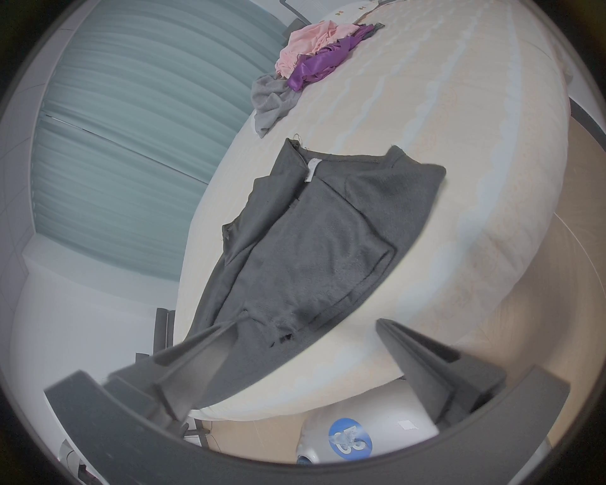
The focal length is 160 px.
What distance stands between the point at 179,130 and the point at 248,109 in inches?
25.86

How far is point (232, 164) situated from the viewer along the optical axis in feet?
1.99

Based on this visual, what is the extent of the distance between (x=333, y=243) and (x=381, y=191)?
52mm

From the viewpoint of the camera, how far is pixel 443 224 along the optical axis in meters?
0.08

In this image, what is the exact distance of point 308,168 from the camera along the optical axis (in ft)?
0.62

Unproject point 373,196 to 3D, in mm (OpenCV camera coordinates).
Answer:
(52, -33, 111)

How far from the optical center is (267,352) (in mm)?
142

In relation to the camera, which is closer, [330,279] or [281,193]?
[330,279]

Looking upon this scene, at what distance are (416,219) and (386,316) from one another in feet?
0.21

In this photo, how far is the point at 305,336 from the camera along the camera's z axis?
0.12 metres

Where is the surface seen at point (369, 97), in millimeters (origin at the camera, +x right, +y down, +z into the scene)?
(85, -183, 154)

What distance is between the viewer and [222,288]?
25.3cm

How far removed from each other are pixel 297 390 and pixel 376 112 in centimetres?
29.1

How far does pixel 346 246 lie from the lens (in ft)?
0.38

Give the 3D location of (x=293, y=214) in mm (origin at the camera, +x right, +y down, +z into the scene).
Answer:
(-10, -30, 171)

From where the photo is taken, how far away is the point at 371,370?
8.8 centimetres

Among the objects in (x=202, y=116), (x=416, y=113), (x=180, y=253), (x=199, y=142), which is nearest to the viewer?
(x=416, y=113)

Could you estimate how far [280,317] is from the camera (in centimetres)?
13.4

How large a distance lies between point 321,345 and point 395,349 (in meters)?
0.06

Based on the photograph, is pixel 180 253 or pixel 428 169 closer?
pixel 428 169

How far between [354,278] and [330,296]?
0.02 metres

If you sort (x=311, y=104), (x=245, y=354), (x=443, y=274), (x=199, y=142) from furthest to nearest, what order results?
(x=199, y=142) → (x=311, y=104) → (x=245, y=354) → (x=443, y=274)

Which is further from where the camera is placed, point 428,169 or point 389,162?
point 389,162
